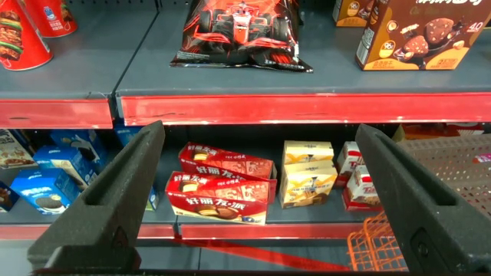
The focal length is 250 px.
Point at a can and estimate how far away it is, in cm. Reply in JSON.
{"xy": [26, 54], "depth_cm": 36.3}
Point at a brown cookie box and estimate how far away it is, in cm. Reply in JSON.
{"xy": [422, 33], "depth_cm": 35.2}
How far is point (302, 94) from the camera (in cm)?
36.4
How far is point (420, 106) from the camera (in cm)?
37.7
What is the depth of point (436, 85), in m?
0.371
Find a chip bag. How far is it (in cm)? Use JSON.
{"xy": [241, 31], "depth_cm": 34.2}
